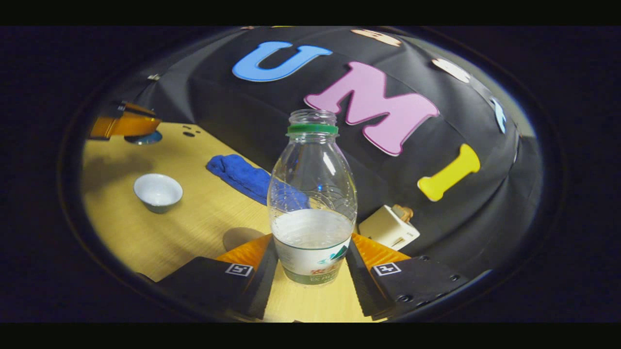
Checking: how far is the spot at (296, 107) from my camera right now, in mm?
424 millimeters.
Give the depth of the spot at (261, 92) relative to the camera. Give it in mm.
401 millimeters.
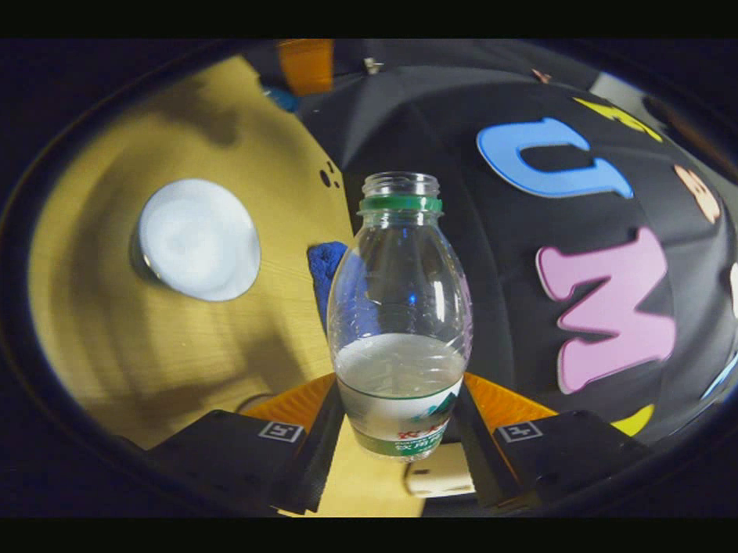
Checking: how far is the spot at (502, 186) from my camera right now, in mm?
372 millimeters.
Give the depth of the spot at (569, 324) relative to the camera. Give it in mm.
328 millimeters.
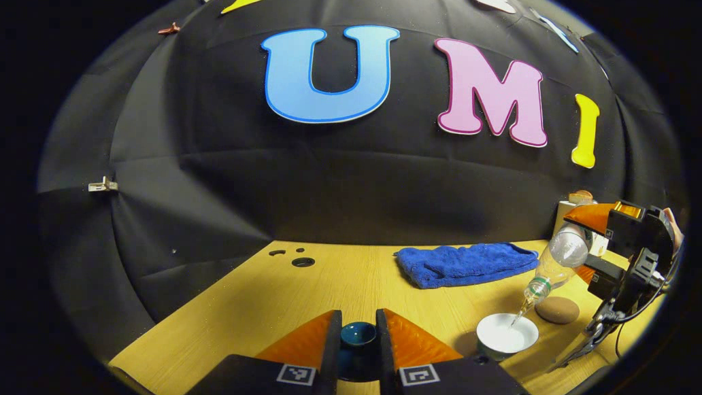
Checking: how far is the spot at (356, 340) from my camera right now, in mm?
102 millimeters.
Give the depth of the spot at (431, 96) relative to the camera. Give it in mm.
435 millimeters.
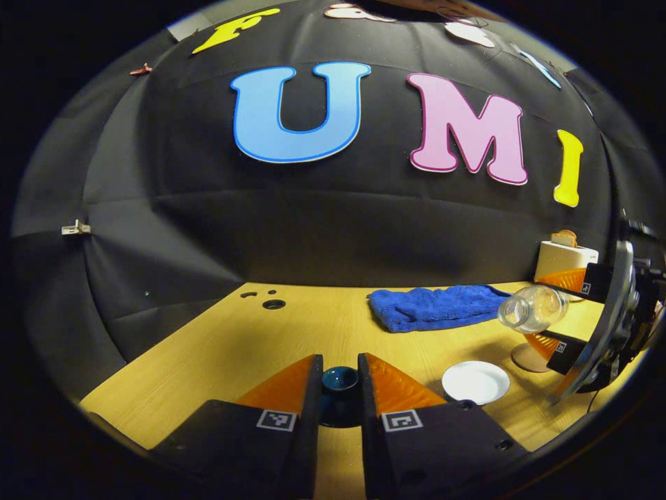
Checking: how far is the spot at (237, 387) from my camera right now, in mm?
214 millimeters.
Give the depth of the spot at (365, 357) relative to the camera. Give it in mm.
131 millimeters.
